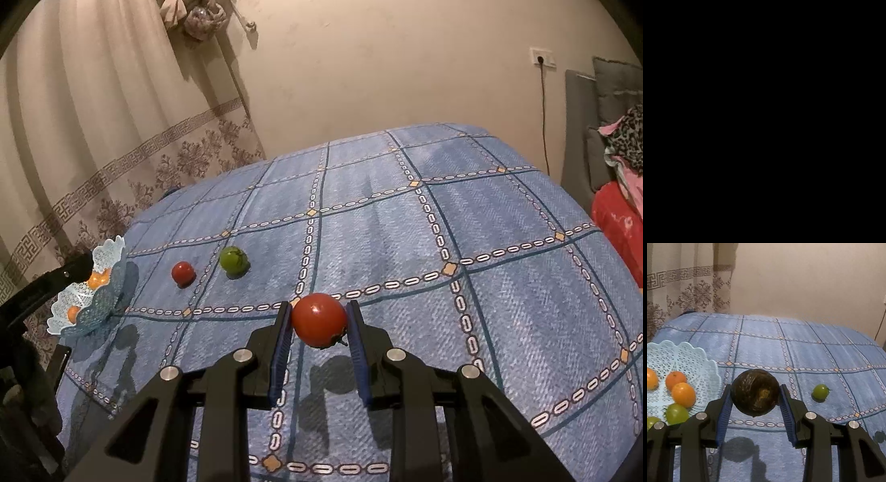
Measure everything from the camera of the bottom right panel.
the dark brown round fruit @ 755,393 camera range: 0.102m
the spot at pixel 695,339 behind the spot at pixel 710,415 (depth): 0.259m
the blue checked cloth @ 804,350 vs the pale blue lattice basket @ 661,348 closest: the pale blue lattice basket
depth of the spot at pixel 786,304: 1.082m
